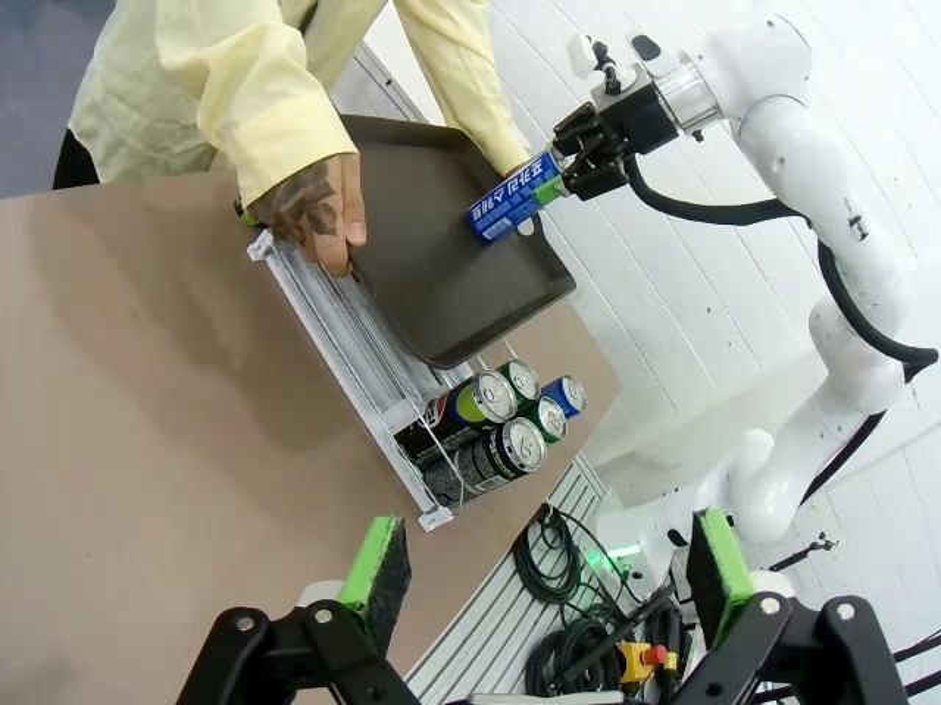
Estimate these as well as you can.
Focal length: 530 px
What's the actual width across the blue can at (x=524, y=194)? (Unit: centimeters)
5.0

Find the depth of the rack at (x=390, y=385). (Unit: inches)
24.3

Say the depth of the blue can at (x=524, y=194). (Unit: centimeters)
58.3

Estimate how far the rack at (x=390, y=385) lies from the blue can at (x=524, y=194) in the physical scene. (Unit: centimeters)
26.8

